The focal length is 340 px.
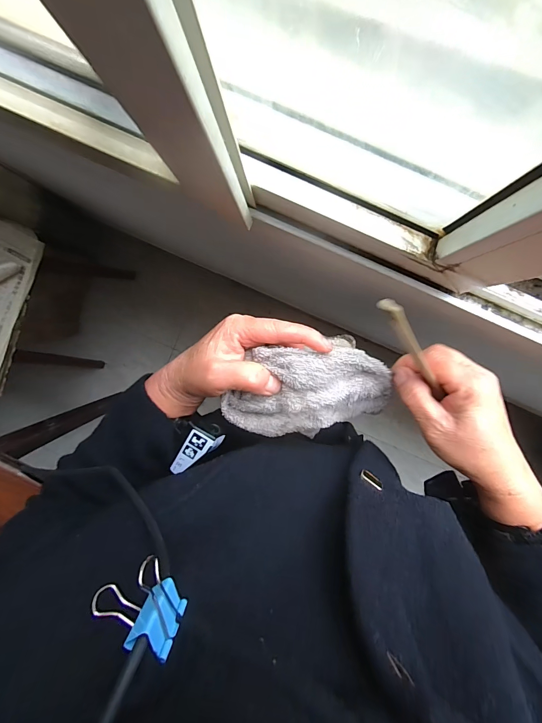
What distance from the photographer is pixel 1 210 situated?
3.062 ft

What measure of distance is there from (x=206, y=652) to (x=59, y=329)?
1.314m

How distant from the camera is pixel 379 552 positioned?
19.9 centimetres

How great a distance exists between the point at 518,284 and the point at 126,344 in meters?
1.340

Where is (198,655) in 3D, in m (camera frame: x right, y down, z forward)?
(-0.030, 0.120, 0.140)

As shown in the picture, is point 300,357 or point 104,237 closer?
point 300,357

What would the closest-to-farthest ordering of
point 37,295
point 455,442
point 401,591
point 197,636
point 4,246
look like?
point 197,636
point 401,591
point 455,442
point 4,246
point 37,295

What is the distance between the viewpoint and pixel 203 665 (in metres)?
0.138

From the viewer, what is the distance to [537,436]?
1.182 metres

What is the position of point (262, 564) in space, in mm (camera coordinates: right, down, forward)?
(-5, 114, 191)

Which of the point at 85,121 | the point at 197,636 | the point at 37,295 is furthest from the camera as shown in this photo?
the point at 37,295

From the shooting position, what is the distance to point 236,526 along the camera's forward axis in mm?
208

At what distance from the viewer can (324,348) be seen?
26.3 cm

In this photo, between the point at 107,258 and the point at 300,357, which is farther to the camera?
the point at 107,258

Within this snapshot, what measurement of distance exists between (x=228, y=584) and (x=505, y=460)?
0.701ft

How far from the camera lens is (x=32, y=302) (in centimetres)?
112.4

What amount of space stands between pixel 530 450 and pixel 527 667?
1294 millimetres

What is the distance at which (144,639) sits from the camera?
13.1cm

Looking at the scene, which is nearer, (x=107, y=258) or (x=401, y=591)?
(x=401, y=591)

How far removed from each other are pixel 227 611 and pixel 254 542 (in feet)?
0.140

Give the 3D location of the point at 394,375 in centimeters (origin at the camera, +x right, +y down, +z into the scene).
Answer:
(10.6, 1.2, 29.2)

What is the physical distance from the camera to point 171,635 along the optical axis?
0.142m

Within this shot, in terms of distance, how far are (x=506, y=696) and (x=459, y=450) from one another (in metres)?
0.134
